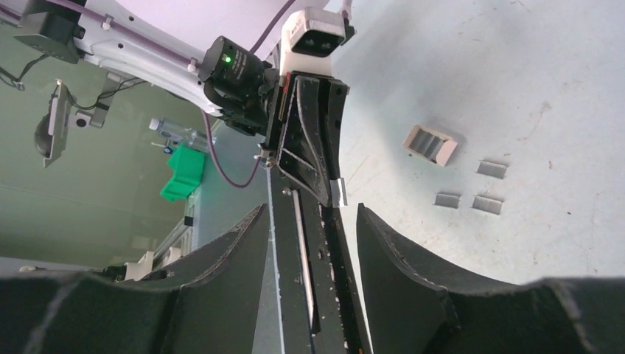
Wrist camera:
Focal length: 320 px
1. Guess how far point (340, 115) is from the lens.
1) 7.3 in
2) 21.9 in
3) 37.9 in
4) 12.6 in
4)
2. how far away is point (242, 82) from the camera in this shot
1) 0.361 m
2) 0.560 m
1)
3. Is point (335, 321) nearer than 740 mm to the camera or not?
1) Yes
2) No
1)
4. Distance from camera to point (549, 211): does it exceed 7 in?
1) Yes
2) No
1)
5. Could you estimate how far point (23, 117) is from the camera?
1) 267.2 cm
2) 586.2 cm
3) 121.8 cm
3)
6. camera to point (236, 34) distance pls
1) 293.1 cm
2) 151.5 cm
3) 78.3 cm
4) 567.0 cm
3)
